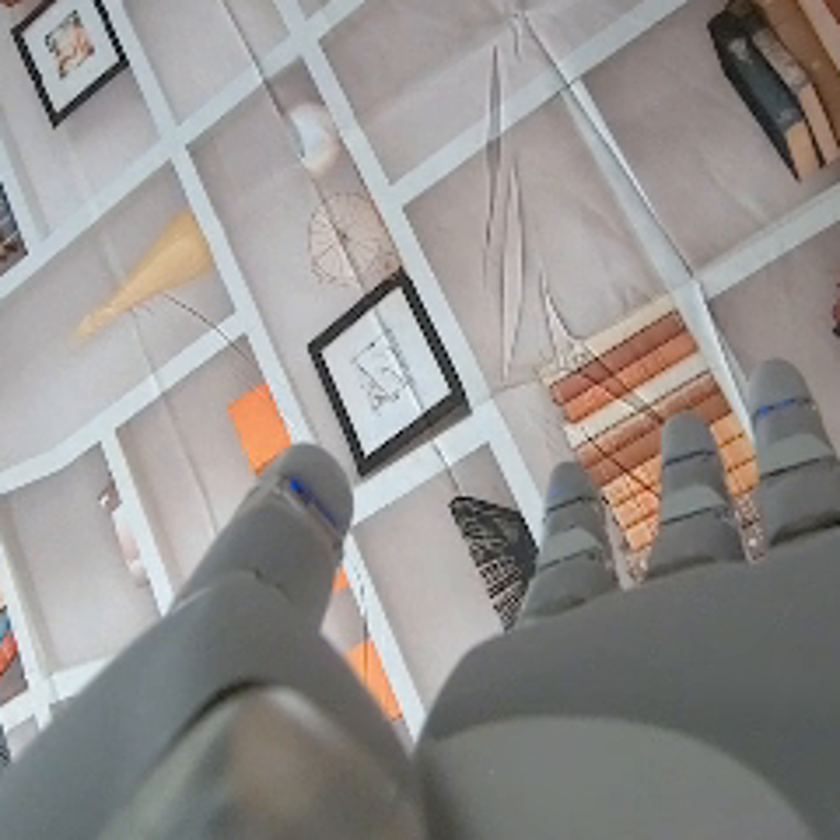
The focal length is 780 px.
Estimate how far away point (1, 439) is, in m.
0.681
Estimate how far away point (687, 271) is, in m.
0.517
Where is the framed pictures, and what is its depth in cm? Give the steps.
Pixel: (390, 376)
Opposite edges: (352, 310), (417, 442)
Span in the image = √((417 - 352)² + (442 - 310)²) = 147 px
Real span ≈ 10.4 cm
Distance from the camera = focal length × real span / span in the image = 780 × 10.4 / 147 = 55.2 cm
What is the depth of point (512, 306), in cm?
54.6
